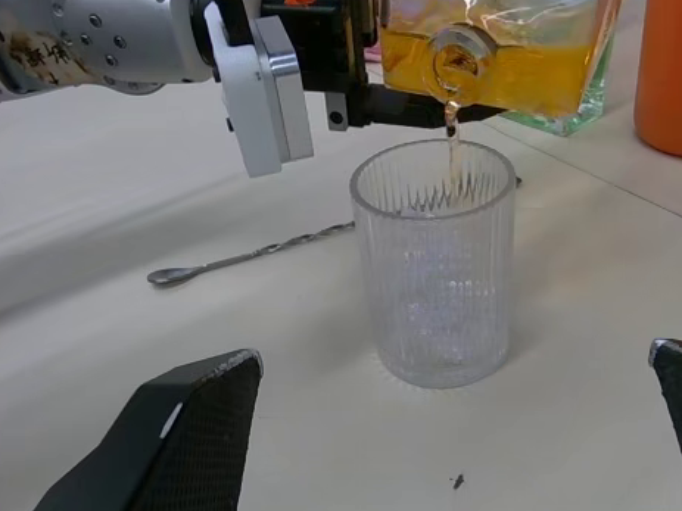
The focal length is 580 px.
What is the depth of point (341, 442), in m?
0.258
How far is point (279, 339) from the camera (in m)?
0.309
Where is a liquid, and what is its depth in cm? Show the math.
Position in the image: (528, 78)
Endpoints: (384, 66), (585, 82)
Apparent span = sqrt((585 - 384)^2 + (82 - 66)^2) = 202 px
Physical span: about 8.4 cm
Distance from the camera = focal length * physical span / apparent span = 580 * 8.4 / 202 = 24.1 cm
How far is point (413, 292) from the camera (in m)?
0.234
